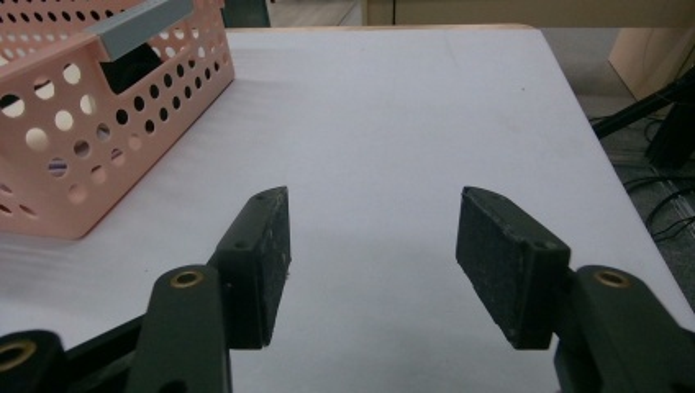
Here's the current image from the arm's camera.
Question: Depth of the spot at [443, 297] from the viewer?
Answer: about 140 millimeters

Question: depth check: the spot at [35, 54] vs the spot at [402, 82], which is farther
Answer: the spot at [402, 82]

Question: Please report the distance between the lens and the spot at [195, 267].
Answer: about 70 millimeters

